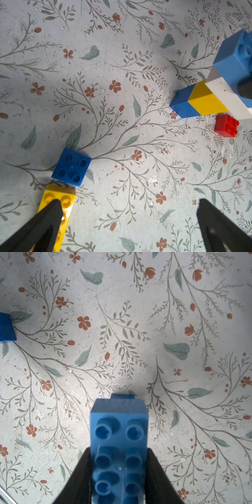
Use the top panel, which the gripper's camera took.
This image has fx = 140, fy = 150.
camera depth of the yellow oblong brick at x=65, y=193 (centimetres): 15
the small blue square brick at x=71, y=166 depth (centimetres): 15
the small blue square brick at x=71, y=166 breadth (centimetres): 3
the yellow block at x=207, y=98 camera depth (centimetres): 17
